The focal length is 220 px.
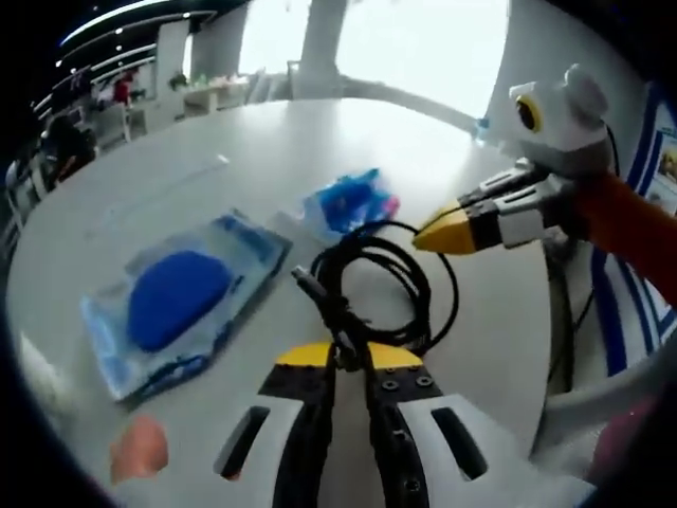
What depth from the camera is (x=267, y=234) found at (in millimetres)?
196

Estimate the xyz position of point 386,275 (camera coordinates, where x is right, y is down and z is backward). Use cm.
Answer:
(3.8, 2.7, -21.9)

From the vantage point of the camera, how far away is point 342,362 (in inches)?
4.49

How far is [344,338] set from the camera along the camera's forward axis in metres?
0.119

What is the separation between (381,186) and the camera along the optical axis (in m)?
0.357

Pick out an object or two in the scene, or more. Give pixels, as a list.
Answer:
- black cable (376,291)

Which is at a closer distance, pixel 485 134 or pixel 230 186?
pixel 230 186

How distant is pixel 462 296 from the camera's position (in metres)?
0.214

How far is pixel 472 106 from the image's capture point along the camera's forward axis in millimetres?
1492

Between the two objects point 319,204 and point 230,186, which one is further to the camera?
point 230,186

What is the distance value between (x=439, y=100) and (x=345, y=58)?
1.221 metres

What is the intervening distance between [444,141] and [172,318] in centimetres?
97.6

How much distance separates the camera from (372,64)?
1.791m

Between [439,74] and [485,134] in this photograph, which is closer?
[485,134]

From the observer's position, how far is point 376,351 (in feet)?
0.319

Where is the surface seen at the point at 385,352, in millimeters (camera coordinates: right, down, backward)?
(17, 48, -95)

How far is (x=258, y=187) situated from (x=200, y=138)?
35.6cm

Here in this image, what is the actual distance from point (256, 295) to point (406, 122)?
1.054m
